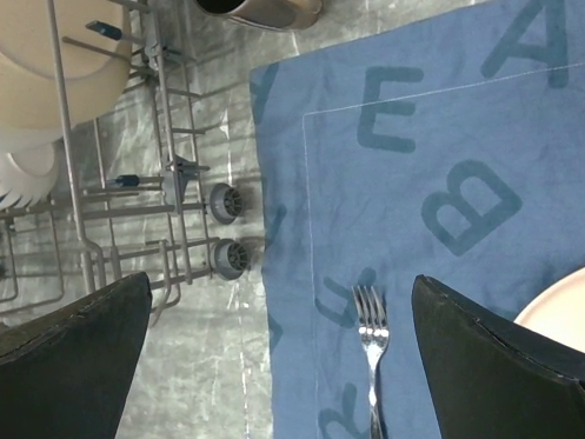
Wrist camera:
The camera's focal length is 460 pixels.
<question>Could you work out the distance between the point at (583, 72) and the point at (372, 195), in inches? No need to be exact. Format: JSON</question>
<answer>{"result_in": 6}</answer>
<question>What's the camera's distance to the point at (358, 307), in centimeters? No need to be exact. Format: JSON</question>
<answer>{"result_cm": 34}</answer>
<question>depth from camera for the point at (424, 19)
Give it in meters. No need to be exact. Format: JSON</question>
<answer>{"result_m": 0.31}</answer>
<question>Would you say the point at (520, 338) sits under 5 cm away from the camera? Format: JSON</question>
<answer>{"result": false}</answer>
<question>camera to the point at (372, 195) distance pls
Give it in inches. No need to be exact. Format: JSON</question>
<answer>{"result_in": 13}</answer>
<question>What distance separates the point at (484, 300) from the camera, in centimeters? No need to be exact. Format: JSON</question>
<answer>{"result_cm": 29}</answer>
